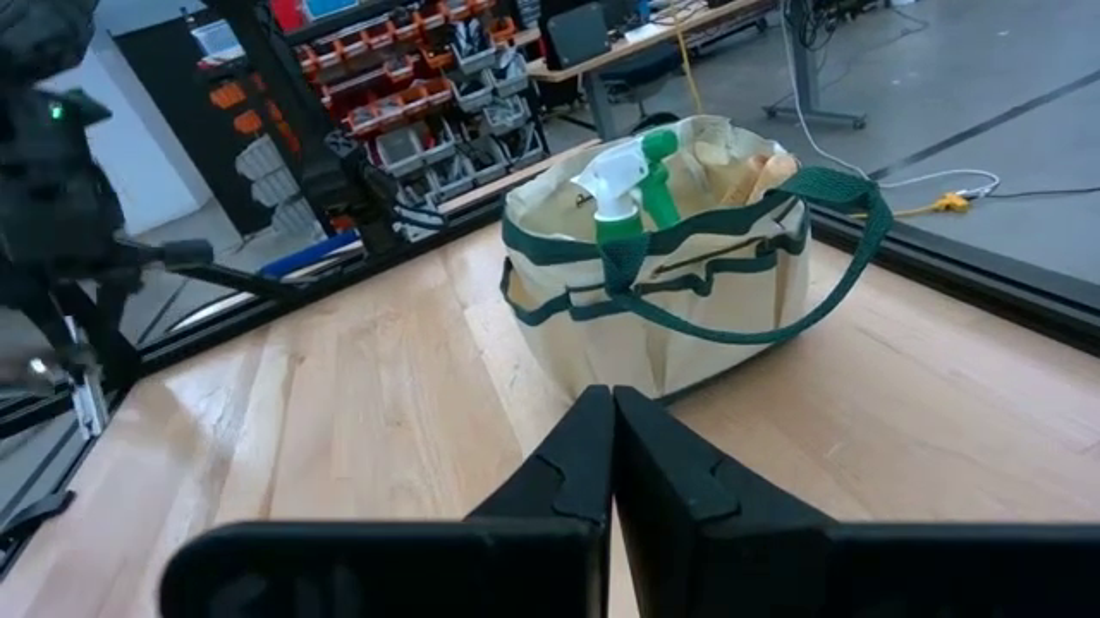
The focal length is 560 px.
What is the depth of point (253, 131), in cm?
255.0
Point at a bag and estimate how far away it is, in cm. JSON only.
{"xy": [647, 309], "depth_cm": 27.4}
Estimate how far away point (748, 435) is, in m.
0.33
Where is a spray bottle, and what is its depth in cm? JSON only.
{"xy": [624, 177], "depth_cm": 32.7}
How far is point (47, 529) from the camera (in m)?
0.48
